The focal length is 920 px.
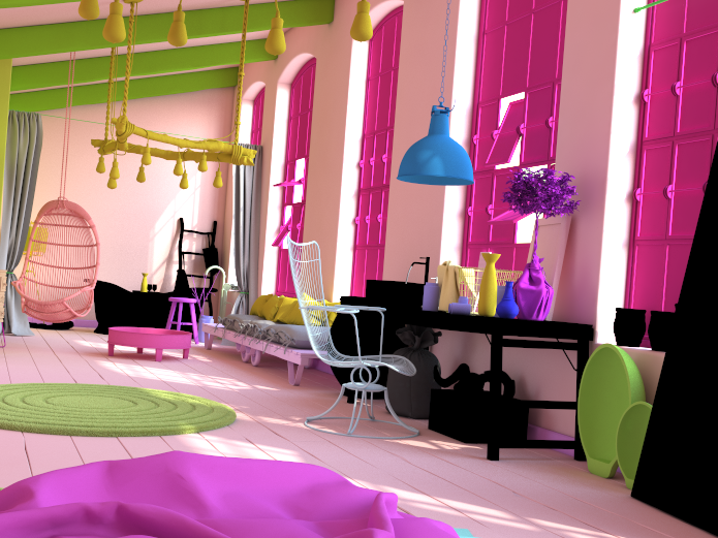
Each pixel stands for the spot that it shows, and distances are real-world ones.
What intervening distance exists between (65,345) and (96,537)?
8.86 m

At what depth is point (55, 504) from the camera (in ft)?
6.57

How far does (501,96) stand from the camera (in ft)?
23.7

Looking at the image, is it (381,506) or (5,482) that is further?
(5,482)

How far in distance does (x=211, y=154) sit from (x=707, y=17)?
554 centimetres

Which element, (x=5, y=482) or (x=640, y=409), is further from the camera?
(x=640, y=409)

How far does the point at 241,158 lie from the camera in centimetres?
936

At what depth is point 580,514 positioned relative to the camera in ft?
13.6

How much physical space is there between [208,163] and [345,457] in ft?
31.7

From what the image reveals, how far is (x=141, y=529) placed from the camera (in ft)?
6.07

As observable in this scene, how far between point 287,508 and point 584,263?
12.6 feet

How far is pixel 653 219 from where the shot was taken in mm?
5537

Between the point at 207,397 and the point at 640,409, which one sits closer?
the point at 640,409

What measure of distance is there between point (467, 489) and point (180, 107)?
10524 millimetres

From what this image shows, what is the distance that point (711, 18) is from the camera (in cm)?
525

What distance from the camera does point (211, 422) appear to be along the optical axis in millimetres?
5513

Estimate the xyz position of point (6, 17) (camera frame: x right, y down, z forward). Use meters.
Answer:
(-3.32, -2.38, 8.49)

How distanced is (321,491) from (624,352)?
3037 millimetres

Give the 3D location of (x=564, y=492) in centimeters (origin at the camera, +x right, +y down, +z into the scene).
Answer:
(101, 111, 459)

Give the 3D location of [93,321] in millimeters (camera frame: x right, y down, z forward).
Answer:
(-3930, 780, 13341)

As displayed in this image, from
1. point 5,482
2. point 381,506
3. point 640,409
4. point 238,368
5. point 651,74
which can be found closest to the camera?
point 381,506

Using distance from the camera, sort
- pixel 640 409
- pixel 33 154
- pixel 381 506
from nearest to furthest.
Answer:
pixel 381 506 < pixel 640 409 < pixel 33 154

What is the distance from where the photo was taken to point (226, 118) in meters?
14.1
